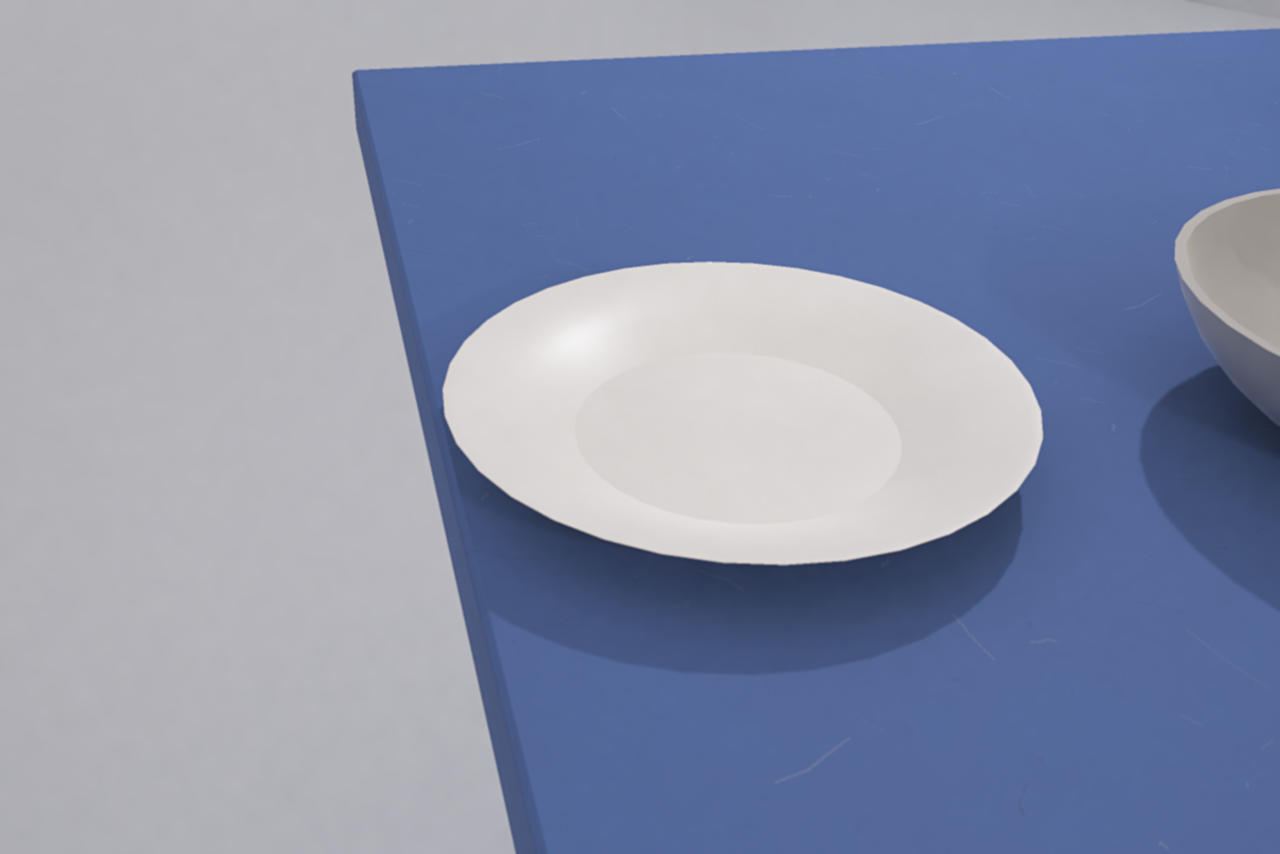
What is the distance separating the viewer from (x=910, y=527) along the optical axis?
32.9 cm

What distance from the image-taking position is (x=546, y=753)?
286mm

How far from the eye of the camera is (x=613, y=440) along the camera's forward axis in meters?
0.379

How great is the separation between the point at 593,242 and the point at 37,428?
124.7 cm

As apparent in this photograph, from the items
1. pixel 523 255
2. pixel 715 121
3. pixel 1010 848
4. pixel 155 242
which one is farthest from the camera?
pixel 155 242

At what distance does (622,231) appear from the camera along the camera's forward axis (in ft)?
1.658

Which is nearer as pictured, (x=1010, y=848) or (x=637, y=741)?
(x=1010, y=848)

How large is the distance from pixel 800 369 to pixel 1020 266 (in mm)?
117

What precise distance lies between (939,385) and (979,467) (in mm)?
45

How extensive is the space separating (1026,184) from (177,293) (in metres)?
1.498

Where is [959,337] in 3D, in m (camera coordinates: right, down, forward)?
(0.090, -0.025, 0.408)

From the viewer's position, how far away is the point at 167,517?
4.702ft

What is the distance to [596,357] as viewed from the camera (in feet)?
1.347

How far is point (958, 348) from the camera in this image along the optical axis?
0.405 meters

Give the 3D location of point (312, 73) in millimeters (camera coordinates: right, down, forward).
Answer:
(-594, -641, 2629)

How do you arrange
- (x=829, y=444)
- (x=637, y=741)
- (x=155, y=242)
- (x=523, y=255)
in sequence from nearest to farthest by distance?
(x=637, y=741) → (x=829, y=444) → (x=523, y=255) → (x=155, y=242)

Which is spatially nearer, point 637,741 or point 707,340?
point 637,741

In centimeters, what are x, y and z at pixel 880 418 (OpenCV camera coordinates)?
(6.5, -0.2, 39.3)

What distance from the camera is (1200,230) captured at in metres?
0.418

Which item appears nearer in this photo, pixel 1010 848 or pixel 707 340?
pixel 1010 848

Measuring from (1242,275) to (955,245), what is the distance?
101mm

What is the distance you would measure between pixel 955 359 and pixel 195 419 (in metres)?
1.323

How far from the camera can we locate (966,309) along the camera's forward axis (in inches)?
18.13
